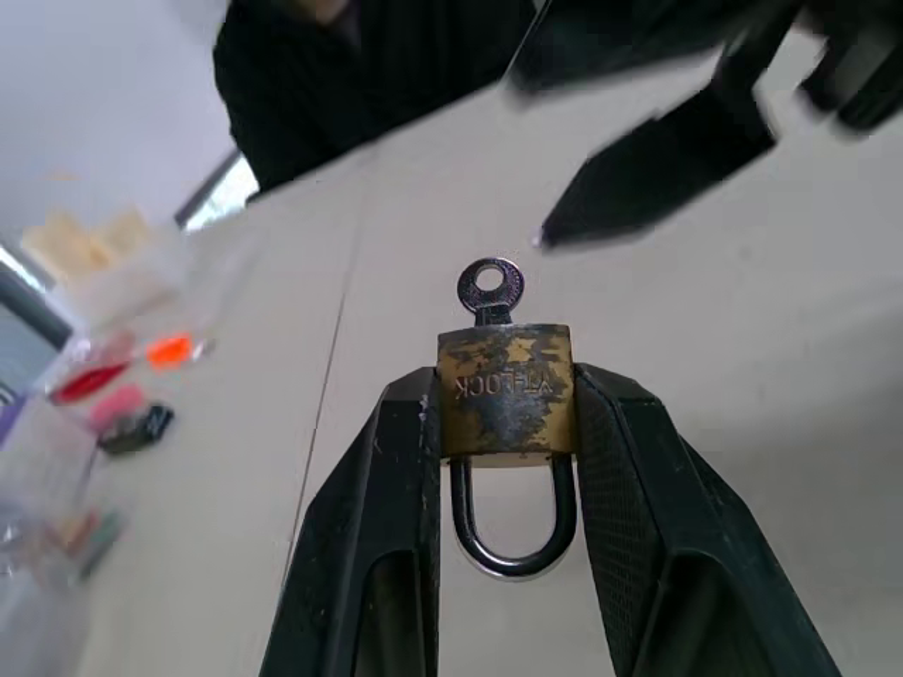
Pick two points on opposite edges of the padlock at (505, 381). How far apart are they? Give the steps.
True span ≈ 6.2 cm
Endpoints: (500, 259), (515, 577)
Span in pixels = √((515 − 500)² + (577 − 259)²) = 318 px
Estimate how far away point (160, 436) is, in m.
0.346
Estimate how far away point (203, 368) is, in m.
0.398
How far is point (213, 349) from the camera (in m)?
0.415
